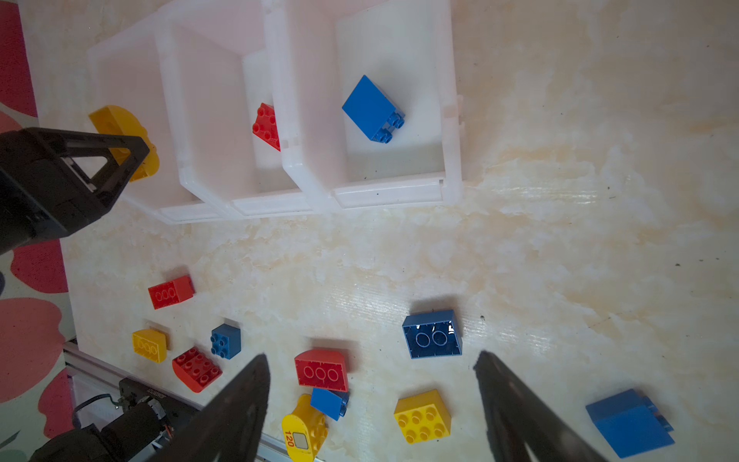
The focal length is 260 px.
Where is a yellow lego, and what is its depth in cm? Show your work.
Pixel: (422, 414)
Edges: (398, 425), (447, 411)
Span in pixels = √((447 − 398)² + (425 − 411)²) = 51 px
True span ≈ 5.1 cm
Distance = focal length × true span / span in pixels = 260 × 5.1 / 51 = 26.0 cm
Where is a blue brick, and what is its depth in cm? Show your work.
Pixel: (432, 334)
Edges: (405, 338), (458, 331)
Span in pixels = √((458 − 405)² + (338 − 331)²) = 53 px
True span ≈ 5.0 cm
Distance = focal length × true span / span in pixels = 260 × 5.0 / 53 = 24.5 cm
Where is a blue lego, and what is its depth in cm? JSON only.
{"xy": [627, 419], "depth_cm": 19.8}
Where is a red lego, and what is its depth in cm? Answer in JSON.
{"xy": [319, 364], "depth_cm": 29.1}
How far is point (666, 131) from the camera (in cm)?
17.9
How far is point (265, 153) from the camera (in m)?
0.300
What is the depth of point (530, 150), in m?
0.209
